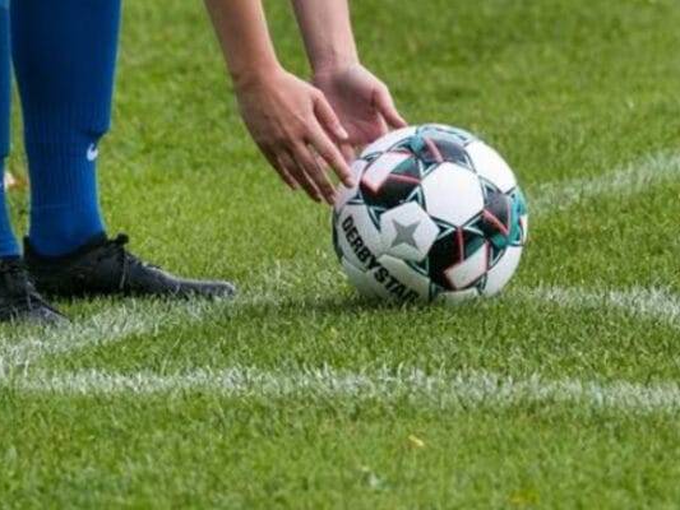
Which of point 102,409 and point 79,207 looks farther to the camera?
point 79,207

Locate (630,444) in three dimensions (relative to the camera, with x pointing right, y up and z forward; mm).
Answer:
(462, -301, 7354)

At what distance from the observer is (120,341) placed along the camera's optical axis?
30.7 feet

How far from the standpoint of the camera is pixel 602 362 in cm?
848

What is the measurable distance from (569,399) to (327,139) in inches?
40.6

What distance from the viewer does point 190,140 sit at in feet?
52.3

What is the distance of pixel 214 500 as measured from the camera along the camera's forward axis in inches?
270

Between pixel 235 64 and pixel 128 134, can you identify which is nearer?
pixel 235 64

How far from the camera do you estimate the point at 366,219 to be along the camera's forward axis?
31.2 ft

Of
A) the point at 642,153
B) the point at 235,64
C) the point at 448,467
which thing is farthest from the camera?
the point at 642,153

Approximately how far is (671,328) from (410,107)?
325 inches

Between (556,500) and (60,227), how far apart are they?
4.10 meters

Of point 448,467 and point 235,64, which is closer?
point 448,467

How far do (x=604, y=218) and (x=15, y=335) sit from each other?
9.63ft

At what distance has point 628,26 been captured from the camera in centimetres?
2017

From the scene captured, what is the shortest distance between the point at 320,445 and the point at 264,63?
136 centimetres

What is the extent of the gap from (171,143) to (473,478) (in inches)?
353

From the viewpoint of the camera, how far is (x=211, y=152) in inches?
610

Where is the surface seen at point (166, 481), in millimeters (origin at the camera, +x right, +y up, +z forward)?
(-265, -346, 7079)

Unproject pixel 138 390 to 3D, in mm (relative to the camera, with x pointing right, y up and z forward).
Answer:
(-362, -244, 8314)

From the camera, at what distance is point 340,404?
26.0ft

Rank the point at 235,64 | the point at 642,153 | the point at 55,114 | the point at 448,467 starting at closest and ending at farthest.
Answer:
1. the point at 448,467
2. the point at 235,64
3. the point at 55,114
4. the point at 642,153

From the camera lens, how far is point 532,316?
931cm
